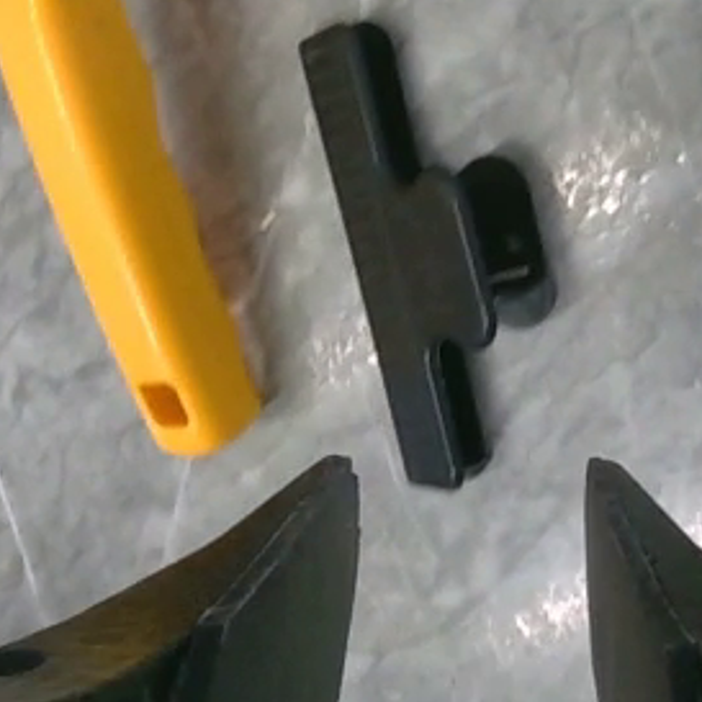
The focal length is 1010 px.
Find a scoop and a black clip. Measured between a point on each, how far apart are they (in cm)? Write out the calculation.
Scoop: at (52, 50), depth ≈ 19.6 cm
Black clip: at (415, 268), depth ≈ 20.5 cm
Difference across the image ≈ 8.2 cm
Depth difference = 20.5 - 19.6 = 0.9 cm
Total distance = √(difference across the image² + depth difference²) = √(8.2² + 0.9²) = 8.2 cm
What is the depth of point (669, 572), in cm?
9.7
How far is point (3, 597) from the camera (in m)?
0.317
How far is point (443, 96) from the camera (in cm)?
20.7
